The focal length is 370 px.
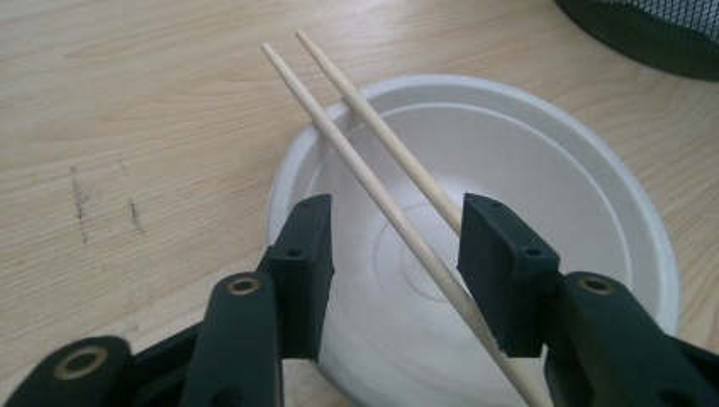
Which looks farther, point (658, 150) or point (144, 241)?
point (658, 150)

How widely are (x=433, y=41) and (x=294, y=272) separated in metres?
0.21

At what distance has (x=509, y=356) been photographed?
78mm

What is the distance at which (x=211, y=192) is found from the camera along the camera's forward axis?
0.17 metres

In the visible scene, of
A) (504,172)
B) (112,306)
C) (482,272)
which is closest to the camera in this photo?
(482,272)

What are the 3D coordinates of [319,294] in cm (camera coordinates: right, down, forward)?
(-0.9, 2.0, 8.0)

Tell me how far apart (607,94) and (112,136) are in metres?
0.28

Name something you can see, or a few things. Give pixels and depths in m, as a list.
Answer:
- white bowl (596, 211): 0.145 m

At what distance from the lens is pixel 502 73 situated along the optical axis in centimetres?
22.3

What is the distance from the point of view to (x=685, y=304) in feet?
0.53

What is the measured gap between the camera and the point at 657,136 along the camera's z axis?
0.21 m

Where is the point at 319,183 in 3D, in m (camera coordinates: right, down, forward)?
(-0.016, -0.008, 0.146)

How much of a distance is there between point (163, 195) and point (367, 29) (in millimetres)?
157

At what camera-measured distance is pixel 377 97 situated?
0.15 meters

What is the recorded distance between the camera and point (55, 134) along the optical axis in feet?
0.59

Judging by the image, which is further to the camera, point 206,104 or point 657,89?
point 657,89

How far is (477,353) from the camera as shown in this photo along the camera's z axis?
0.466ft

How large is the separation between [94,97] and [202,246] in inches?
4.32
